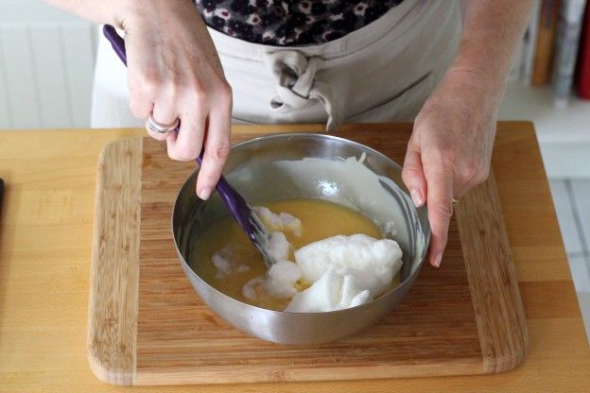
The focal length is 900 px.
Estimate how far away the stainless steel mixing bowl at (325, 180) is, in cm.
111.3
